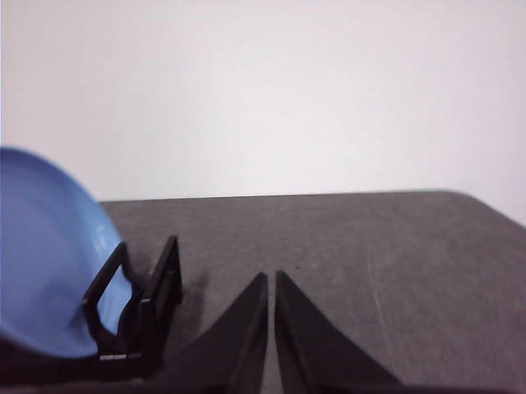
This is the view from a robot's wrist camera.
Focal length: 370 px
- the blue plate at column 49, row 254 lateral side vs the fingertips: Left
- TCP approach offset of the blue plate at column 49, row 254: 199 millimeters
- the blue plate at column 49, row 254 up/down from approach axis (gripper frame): Down 105 millimeters
